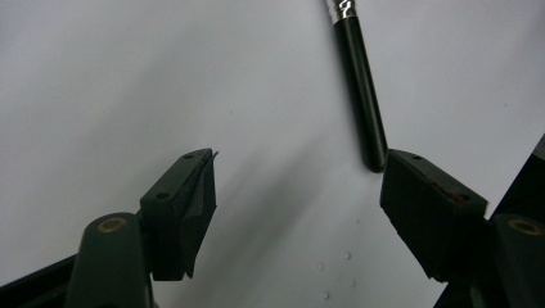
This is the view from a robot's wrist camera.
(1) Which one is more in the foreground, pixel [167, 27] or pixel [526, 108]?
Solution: pixel [167, 27]
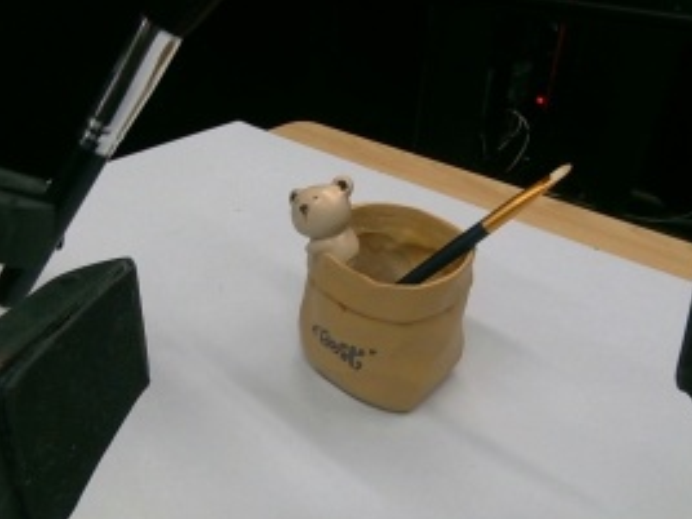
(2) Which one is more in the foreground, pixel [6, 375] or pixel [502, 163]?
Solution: pixel [6, 375]
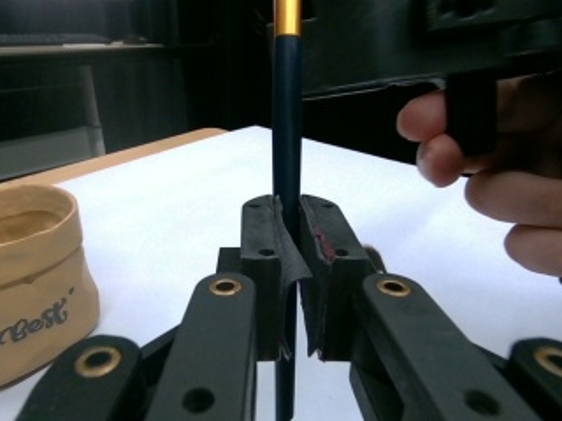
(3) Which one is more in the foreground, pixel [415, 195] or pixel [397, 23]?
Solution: pixel [397, 23]
